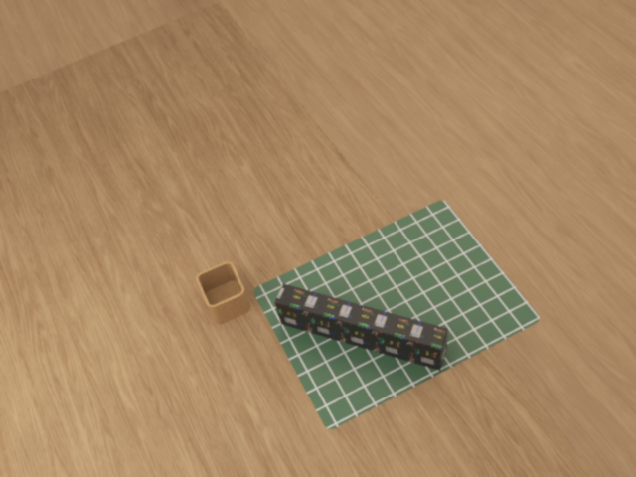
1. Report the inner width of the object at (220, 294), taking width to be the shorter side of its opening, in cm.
5.3
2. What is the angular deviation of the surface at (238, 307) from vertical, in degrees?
0
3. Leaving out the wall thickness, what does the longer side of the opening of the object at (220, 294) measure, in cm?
6.1
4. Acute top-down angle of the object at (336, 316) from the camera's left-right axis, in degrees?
21
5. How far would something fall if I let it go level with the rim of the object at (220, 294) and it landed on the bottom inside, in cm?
4.7
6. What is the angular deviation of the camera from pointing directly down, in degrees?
37
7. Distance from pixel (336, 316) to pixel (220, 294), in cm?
21.6
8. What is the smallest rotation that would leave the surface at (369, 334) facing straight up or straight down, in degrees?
89
